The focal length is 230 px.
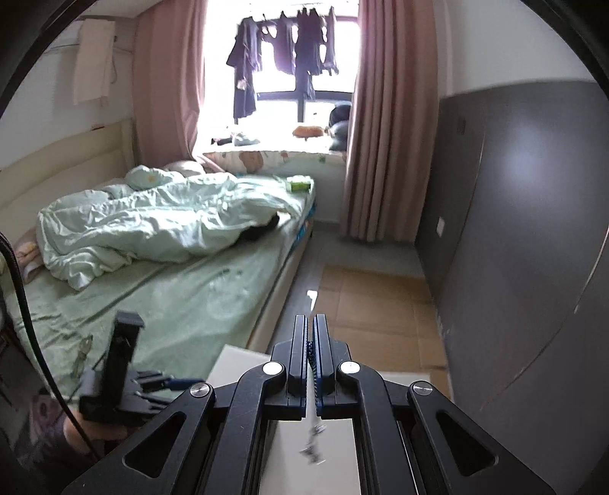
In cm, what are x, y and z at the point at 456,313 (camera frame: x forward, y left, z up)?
(90.3, -68.5, -23.6)

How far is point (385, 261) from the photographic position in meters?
1.583

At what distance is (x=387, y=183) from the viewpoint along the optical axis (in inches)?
57.66

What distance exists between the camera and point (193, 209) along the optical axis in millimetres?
1038

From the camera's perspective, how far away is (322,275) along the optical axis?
1429 millimetres

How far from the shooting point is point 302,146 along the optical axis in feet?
5.698

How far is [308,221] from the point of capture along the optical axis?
1452 mm

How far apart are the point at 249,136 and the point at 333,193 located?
100.0 centimetres

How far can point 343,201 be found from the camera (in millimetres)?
1616

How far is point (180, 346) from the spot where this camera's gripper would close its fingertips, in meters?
0.452

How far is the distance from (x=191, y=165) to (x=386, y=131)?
1.415 metres

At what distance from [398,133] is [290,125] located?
1.391 metres

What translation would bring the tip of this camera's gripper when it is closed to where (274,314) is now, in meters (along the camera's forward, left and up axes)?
(0.789, 0.133, -0.171)

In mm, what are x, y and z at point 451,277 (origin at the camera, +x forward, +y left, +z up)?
(1029, -729, -74)

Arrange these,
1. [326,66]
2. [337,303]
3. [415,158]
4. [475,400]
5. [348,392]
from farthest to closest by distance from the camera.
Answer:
[326,66]
[415,158]
[337,303]
[475,400]
[348,392]

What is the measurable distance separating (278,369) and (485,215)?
1.015 meters

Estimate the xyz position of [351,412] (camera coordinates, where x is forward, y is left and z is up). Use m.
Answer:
(0.067, -0.015, -0.051)

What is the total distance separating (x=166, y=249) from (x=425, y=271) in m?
1.472

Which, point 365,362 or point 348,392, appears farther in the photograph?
point 365,362

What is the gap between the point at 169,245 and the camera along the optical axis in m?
0.700

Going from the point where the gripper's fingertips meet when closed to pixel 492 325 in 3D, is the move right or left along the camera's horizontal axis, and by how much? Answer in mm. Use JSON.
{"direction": "right", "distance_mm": 643}

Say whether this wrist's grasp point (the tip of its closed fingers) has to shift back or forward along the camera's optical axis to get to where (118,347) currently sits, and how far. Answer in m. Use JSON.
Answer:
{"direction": "forward", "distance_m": 0.024}

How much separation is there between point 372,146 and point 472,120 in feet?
2.268

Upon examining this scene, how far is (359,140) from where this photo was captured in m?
1.353

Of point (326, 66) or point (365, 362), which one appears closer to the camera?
point (365, 362)

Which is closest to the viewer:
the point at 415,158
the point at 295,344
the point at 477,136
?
the point at 295,344
